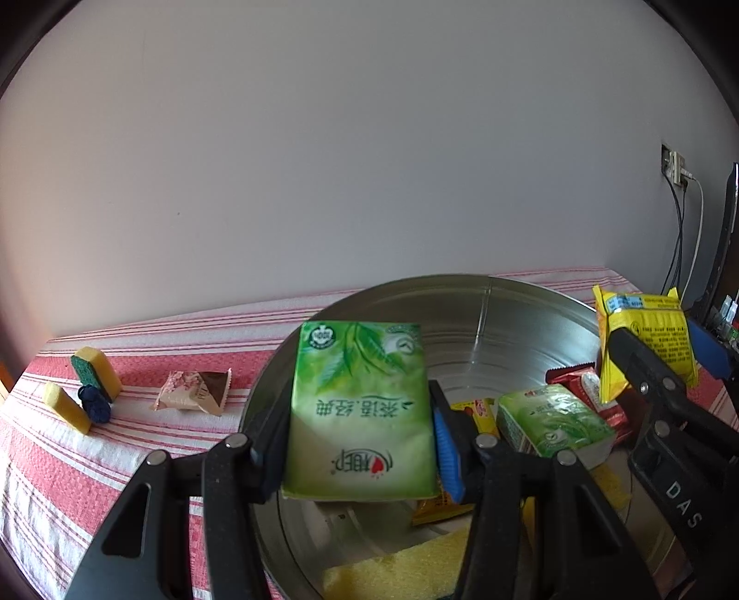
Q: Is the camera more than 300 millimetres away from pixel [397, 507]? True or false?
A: False.
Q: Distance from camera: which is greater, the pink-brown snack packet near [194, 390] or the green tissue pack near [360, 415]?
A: The pink-brown snack packet lies farther out.
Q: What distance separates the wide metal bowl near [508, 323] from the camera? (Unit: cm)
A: Maybe 22.7 centimetres.
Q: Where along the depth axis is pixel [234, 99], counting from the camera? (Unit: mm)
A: 210 millimetres.
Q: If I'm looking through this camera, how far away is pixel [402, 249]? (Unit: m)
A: About 0.336 metres from the camera.
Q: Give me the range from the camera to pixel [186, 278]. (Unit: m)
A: It's 0.325 metres away.
